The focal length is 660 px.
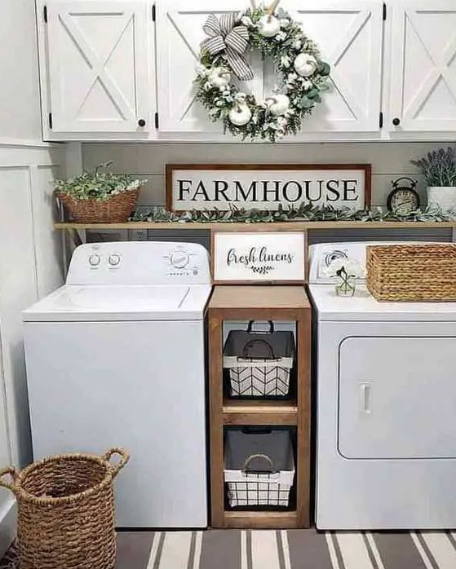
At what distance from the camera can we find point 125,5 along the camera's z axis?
8.62 feet

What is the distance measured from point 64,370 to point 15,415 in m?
0.28

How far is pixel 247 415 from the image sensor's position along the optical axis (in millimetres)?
2446

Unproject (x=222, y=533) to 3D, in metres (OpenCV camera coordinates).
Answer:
(-0.02, 0.92, 2.46)

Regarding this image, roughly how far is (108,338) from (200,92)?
3.40ft

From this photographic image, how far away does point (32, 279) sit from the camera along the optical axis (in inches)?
105

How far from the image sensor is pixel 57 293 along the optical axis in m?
2.68

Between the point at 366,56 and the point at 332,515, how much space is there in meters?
1.78

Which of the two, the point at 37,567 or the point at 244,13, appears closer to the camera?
the point at 37,567

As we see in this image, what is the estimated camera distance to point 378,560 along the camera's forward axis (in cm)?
227

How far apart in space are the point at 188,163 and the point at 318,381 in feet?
4.11

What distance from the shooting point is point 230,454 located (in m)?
2.68

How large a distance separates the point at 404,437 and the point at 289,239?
93 cm

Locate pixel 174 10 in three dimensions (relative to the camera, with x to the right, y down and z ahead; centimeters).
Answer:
(-21, -109, 262)

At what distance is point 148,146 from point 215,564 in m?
1.80

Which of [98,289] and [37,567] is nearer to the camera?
[37,567]

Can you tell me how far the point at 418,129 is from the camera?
2669 millimetres

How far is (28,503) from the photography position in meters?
2.12

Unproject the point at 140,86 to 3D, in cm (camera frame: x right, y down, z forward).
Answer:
(-35, -81, 269)

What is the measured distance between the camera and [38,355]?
94.3 inches
